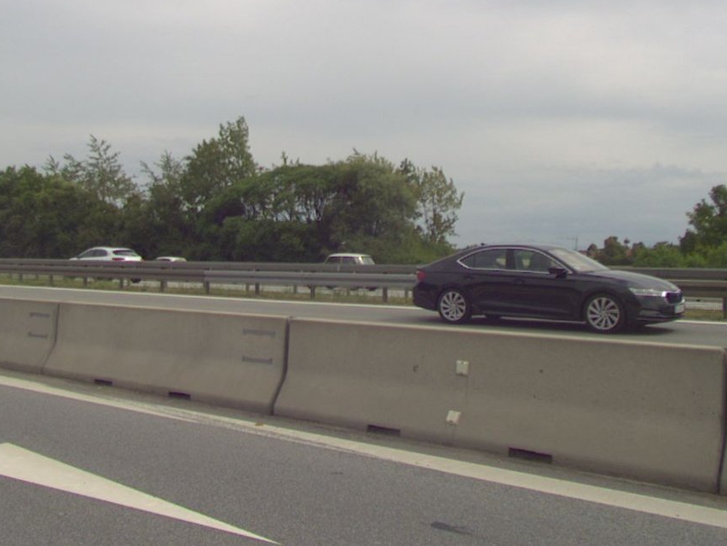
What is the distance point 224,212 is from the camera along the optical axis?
6412 centimetres

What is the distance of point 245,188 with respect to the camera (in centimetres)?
6088

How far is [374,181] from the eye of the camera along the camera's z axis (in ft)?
184

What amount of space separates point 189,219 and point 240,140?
291 inches

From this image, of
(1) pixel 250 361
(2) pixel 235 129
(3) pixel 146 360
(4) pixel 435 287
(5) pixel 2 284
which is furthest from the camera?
(2) pixel 235 129

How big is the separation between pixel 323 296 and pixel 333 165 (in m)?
43.2

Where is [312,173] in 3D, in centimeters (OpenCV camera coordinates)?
(-359, -659, 5792)

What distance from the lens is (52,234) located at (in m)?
75.7

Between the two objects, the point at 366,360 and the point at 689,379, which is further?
the point at 366,360

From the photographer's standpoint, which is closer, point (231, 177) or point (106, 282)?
point (106, 282)

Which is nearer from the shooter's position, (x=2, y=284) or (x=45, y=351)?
(x=45, y=351)

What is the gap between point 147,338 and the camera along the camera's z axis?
28.0 ft

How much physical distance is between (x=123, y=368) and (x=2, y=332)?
2.53 meters

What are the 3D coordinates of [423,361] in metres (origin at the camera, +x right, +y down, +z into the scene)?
(0.43, 0.66, 6.68)

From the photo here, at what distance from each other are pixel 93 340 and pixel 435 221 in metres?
58.7

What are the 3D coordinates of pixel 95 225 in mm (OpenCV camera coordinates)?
(-24029, -4071, 73763)

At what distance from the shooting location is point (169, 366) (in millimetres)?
8242

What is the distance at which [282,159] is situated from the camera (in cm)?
6987

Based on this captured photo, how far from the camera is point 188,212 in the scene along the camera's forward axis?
66579 millimetres

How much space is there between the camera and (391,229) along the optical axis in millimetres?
56478

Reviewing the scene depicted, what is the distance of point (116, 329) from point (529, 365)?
4632 millimetres

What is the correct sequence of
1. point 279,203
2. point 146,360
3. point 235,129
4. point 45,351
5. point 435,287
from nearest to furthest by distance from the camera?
point 146,360
point 45,351
point 435,287
point 279,203
point 235,129

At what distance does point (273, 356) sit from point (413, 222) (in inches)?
2298
